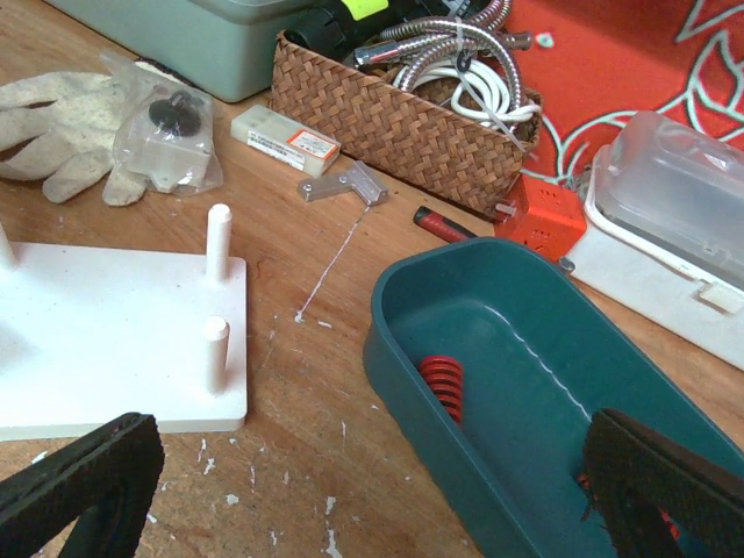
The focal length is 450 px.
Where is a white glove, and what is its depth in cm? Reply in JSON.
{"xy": [71, 130], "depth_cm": 36.3}
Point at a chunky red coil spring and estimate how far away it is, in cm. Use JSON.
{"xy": [440, 371], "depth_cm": 28.6}
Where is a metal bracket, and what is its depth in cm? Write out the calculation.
Position in the image: (360, 179)
Edges: (306, 179), (384, 184)
Span in the image = sqrt((384 - 306)**2 + (184 - 179)**2) = 78 px
Real span ~ 7.2 cm
Depth = focal length * real span / span in the image = 450 * 7.2 / 78 = 41.5 cm
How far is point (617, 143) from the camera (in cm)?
44.3
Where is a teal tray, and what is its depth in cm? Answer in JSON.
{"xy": [481, 301], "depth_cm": 36.7}
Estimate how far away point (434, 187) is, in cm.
44.4
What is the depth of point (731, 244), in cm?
35.9
